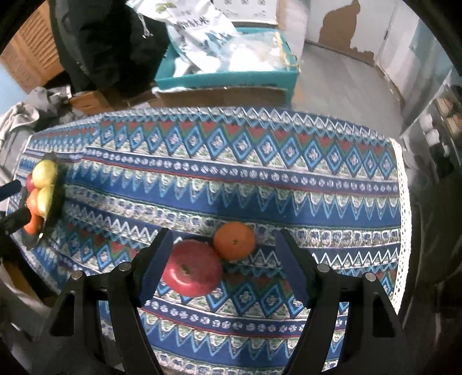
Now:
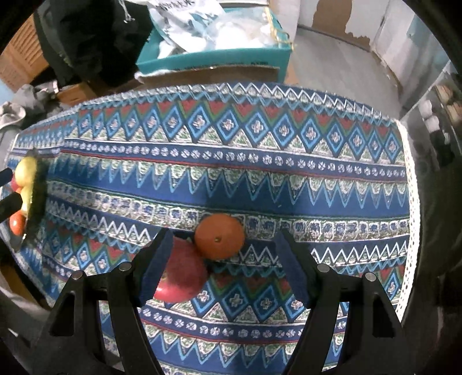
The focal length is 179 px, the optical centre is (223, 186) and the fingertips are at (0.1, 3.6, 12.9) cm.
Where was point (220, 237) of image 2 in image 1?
[234, 241]
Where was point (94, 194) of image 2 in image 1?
[117, 200]
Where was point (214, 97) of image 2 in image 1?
[230, 120]
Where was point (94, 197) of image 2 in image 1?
[117, 203]
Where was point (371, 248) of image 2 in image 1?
[364, 254]
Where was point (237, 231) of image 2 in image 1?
[248, 237]
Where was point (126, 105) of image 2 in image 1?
[149, 121]
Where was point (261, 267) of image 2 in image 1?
[268, 268]
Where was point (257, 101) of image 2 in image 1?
[268, 125]
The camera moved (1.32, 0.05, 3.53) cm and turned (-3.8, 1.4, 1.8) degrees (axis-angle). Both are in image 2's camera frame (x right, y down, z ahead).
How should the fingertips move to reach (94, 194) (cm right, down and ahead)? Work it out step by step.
Match in image 1: (117, 200)
Lens distortion: too large to triangulate
Depth ≈ 20.9 cm
Right of the camera ≈ -18.7 cm
Down from the camera ≈ 1.1 cm
From the fingertips = (right, down, depth) - fingertips = (-18.7, 1.1, 20.9) - (0.1, 3.6, 12.9) = (-18.8, -2.5, 8.0) cm
Between the fingers? no
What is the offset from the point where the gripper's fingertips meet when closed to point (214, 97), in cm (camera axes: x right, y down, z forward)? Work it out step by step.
Match in image 1: (230, 120)
Lens distortion: small
Corrected for the turn = (230, 120) rotated by (3.8, -1.4, -1.8) degrees = (223, 106)
Shift in x = 223 - 214 = 9 px, too small to triangulate
Depth ≈ 21.0 cm
Right of the camera ≈ -1.2 cm
Down from the camera ≈ -11.6 cm
From the fingertips = (right, down, depth) - fingertips = (-1.2, -11.6, 21.0) - (0.1, 3.6, 12.9) = (-1.3, -15.2, 8.1) cm
Between the fingers? no
